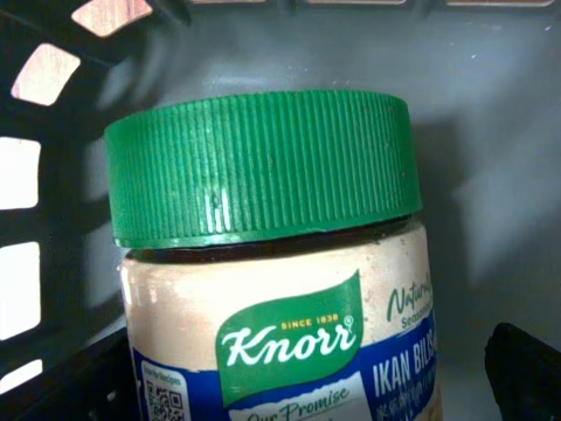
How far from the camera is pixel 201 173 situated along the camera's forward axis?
0.209ft

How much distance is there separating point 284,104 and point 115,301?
10.0cm

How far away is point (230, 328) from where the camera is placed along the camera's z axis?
0.204ft

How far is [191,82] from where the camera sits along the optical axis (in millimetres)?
120

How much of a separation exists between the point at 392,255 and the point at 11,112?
0.330 ft

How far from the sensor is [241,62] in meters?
0.117

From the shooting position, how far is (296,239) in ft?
0.212

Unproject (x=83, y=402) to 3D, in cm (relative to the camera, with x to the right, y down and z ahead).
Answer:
(-3.7, 3.6, 7.5)

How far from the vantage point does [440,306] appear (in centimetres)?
11.6

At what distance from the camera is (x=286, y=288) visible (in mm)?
62

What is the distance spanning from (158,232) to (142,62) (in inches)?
2.86

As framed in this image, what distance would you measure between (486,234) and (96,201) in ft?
0.404

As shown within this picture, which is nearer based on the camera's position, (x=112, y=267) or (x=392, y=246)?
(x=392, y=246)

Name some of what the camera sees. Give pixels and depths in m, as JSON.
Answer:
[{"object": "green-lidded Knorr jar", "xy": [279, 305], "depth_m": 0.062}]

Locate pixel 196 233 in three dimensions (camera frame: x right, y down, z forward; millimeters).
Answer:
(-14, 4, 64)

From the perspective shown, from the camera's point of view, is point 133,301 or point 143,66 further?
point 143,66

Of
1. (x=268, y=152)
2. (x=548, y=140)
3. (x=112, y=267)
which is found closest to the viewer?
(x=268, y=152)

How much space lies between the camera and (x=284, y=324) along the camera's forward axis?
0.061m
